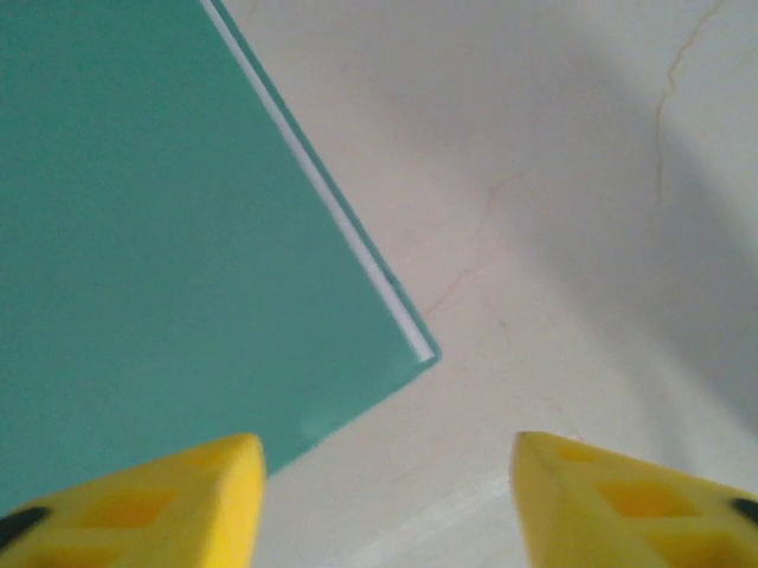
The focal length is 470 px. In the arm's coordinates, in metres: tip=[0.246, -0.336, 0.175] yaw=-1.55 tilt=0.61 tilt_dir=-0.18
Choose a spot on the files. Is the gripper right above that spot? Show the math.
Files: at (354, 243)
Going straight down, the gripper lands at: (347, 391)
Gap right in the picture ≈ 0.004 m
Gap up in the picture ≈ 0.080 m
Picture right, in the arm's axes = (cos(yaw), sin(yaw)) = (cos(-1.55), sin(-1.55)) = (0.021, -1.000)
Picture up, in the arm's axes = (-sin(yaw), cos(yaw)) = (1.000, 0.021)
Move = gap right × picture right + gap up × picture up = 0.004 × (0.021, -1.000) + 0.080 × (1.000, 0.021) = (0.080, -0.002) m
New position = tip + move = (0.246, -0.336) + (0.080, -0.002) = (0.326, -0.338) m
Length of the move = √(0.080² + (-0.002)²) = 0.080 m
Lined up (within 0.02 m)? 0.080 ≥ 0.02, so no
